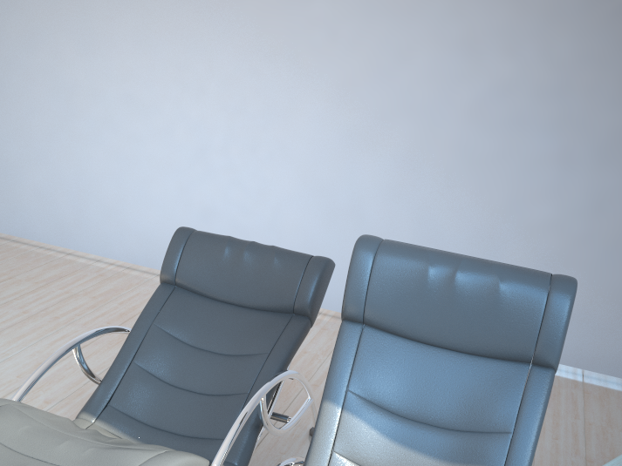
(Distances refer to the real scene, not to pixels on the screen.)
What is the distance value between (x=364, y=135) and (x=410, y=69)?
0.50 meters

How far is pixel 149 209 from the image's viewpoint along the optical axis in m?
5.54

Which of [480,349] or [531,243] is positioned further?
[531,243]

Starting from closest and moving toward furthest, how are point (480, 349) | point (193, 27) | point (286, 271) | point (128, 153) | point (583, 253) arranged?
point (480, 349), point (286, 271), point (583, 253), point (193, 27), point (128, 153)

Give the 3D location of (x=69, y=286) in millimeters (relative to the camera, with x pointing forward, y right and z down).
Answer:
(5224, -1629, 360)

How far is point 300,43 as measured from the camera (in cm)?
493

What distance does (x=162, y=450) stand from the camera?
7.45ft

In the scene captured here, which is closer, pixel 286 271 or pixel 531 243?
pixel 286 271

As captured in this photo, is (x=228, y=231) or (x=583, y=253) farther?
(x=228, y=231)

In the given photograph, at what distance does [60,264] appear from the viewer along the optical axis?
561 cm

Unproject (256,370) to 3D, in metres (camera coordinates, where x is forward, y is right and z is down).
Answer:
(3.06, -0.22, 0.55)

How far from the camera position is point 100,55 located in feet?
17.7

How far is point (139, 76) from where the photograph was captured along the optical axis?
533 centimetres

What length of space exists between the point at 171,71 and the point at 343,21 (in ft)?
4.06

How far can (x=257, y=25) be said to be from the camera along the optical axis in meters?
4.99

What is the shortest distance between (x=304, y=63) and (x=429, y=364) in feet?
9.47

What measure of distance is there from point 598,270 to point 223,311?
2.50 meters

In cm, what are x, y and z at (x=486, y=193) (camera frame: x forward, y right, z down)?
(477, 108, -24)

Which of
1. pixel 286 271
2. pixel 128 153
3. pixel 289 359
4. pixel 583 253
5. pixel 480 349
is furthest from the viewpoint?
pixel 128 153

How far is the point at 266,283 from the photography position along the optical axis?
334cm

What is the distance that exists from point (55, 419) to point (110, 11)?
11.6ft

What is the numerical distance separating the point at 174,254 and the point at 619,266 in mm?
2729

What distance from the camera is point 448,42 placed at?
4.64 meters
